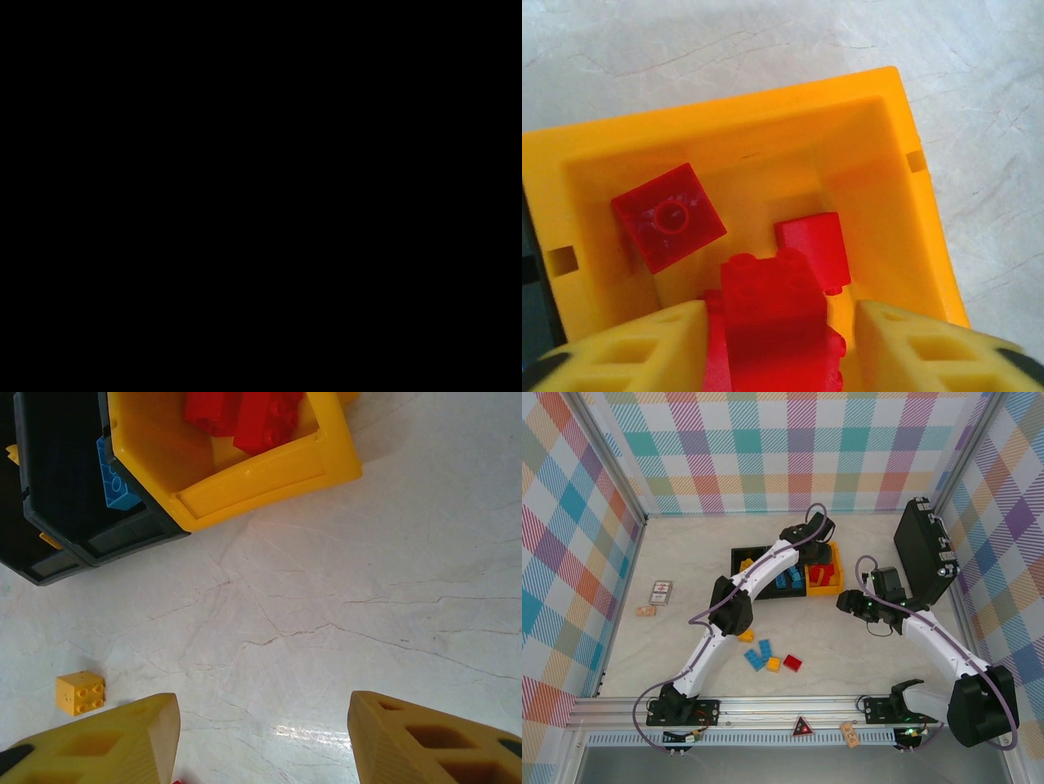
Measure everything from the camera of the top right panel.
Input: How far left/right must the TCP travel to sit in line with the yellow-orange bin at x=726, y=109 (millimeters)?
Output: 16 millimeters left
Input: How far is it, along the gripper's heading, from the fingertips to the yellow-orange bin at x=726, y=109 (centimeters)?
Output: Approx. 3 centimeters
